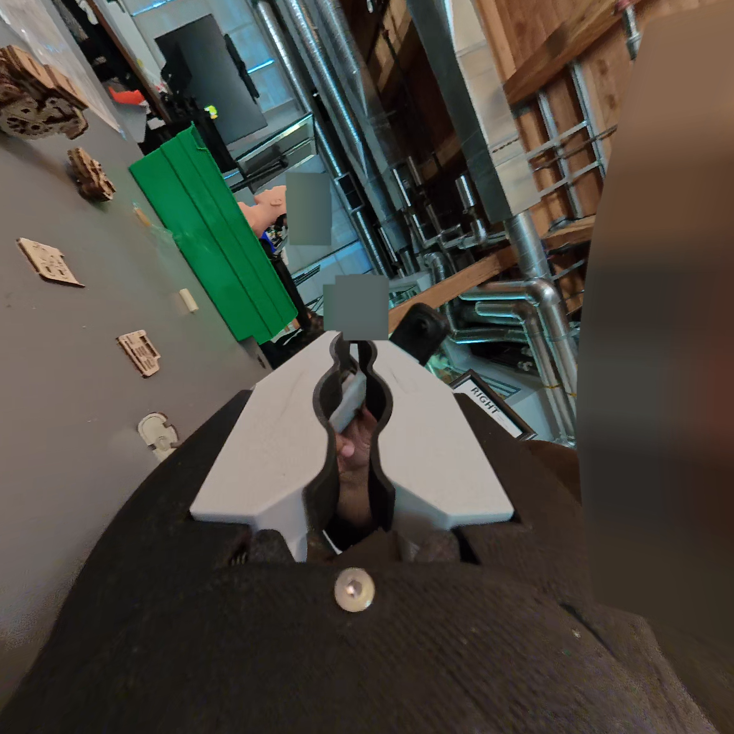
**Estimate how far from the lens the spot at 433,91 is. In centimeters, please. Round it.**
375 cm or so.

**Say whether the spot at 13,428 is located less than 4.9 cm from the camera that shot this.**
no

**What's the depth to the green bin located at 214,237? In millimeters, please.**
It's about 464 mm away.

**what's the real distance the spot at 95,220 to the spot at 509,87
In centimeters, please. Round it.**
It's about 341 cm.

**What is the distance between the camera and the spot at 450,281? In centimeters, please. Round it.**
Around 313 cm.

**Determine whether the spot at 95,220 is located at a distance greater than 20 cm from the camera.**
yes

